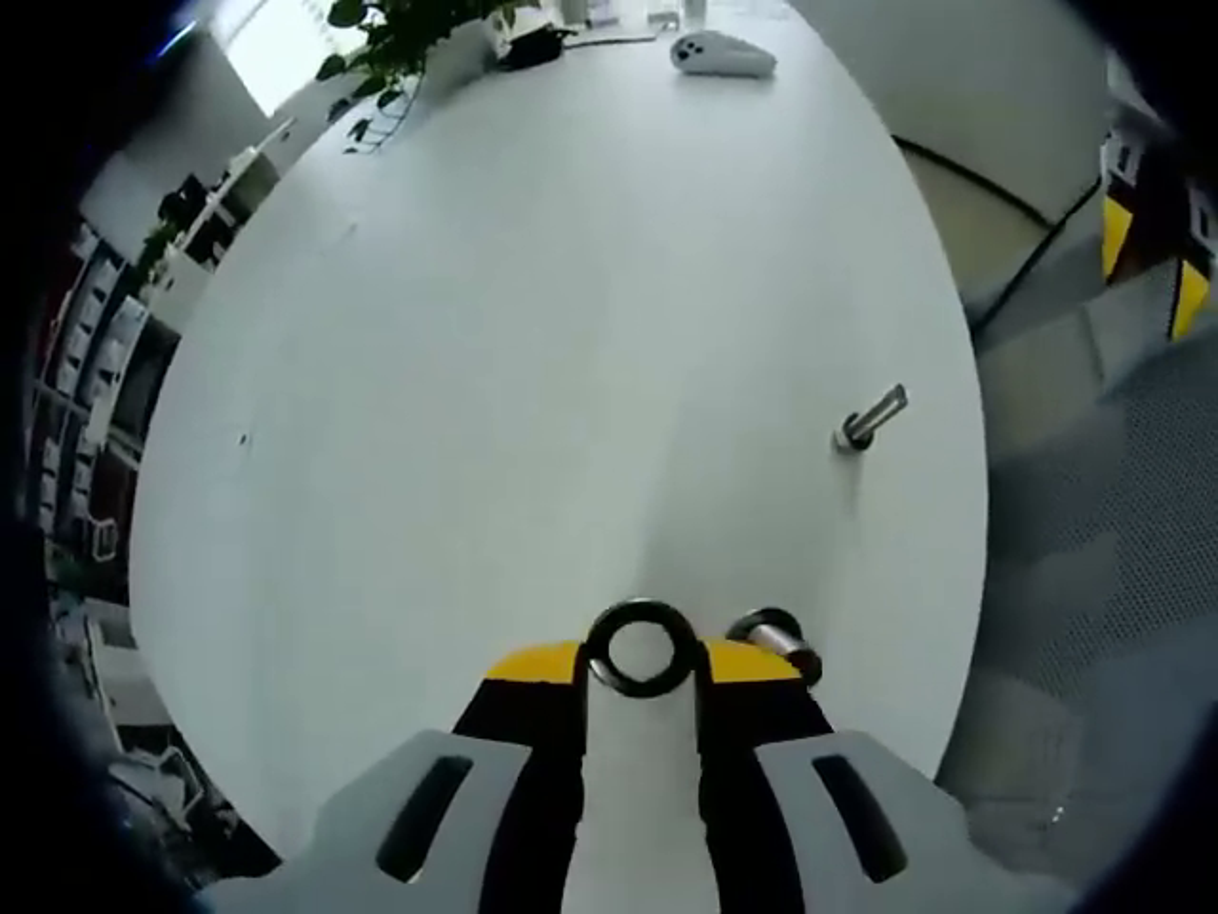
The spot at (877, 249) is 0.0 centimetres above the table.
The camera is 20.0 centimetres above the table.
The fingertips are 6.8 centimetres off the table.
